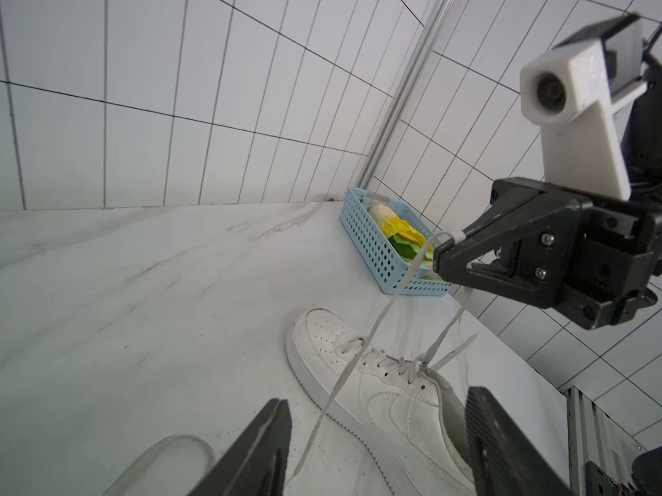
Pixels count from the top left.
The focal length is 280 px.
Q: distance from fingertips to the shoe located at <396, 405>?
A: 200 mm
Q: Do we move right or left to line up with the pale blue perforated plastic basket located at <385, 264>?
A: Right
Q: how far do I still have to push forward to be even with the pale blue perforated plastic basket located at <385, 264>
A: 403 mm
